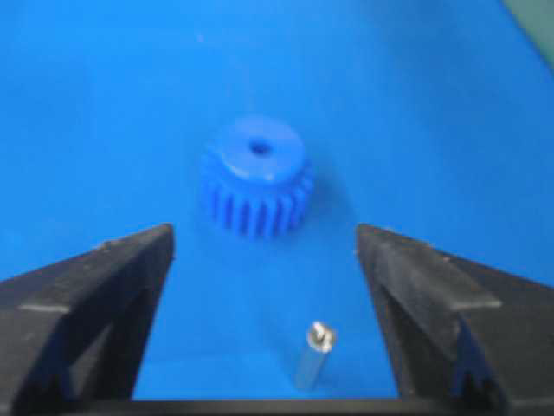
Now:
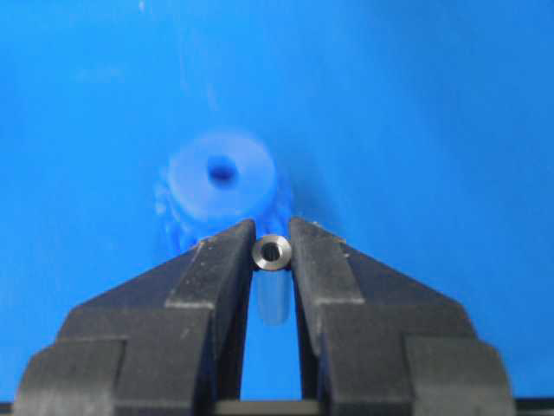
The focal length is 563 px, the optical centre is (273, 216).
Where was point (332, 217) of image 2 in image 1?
[346, 204]
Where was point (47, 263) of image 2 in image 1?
[103, 215]
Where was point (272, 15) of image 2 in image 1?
[304, 47]
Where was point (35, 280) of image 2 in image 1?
[93, 227]
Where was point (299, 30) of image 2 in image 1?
[325, 61]
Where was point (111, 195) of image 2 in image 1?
[160, 169]
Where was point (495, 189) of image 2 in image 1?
[486, 196]
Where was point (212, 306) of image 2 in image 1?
on the gripper
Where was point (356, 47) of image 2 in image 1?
[373, 78]
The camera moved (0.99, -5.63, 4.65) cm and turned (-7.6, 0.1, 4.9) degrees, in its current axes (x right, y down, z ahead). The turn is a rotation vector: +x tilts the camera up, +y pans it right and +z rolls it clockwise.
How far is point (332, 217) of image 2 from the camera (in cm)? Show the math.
Match in image 1: (346, 204)
Lens distortion: small
Without the rotation = (346, 204) rotated by (7.6, -0.1, -4.9) degrees = (341, 122)
Disparity in y = 122 - 217 = -95 px
Pixels from centre = 122 - 216 = -94 px
Depth = (focal length × move down - pixels from centre × move ahead) / disparity = (563 × (-5.63) - (-94) × 4.65) / (-95) = (-3169.69 - (-437.1)) / (-95) = -2732.59 / (-95) = 28.8 cm
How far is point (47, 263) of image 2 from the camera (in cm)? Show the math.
Match in image 1: (103, 215)
Lens distortion: small
Without the rotation = (103, 215) rotated by (7.6, -0.1, -4.9) degrees = (98, 155)
Disparity in y = 155 - 263 = -108 px
Pixels from centre = 155 - 216 = -61 px
Depth = (focal length × move down - pixels from centre × move ahead) / disparity = (563 × (-5.63) - (-61) × 4.65) / (-108) = (-3169.69 - (-283.65)) / (-108) = -2886.04 / (-108) = 26.7 cm
